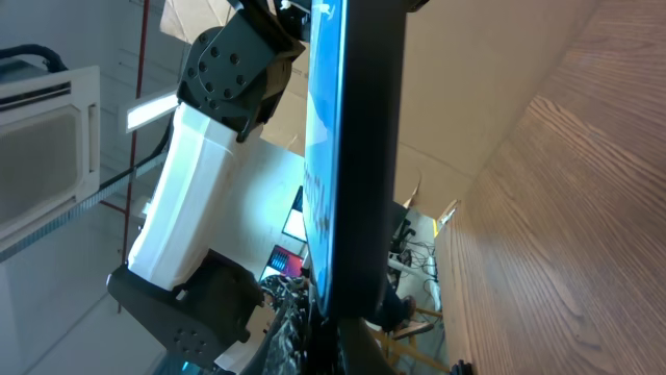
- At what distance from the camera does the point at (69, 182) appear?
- 246.6 centimetres or so.
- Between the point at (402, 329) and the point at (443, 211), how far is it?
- It's about 166.6 centimetres.
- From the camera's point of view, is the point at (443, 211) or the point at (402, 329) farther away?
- Looks like the point at (402, 329).
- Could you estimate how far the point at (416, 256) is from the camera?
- The camera is 348.1 centimetres from the point at (416, 256).
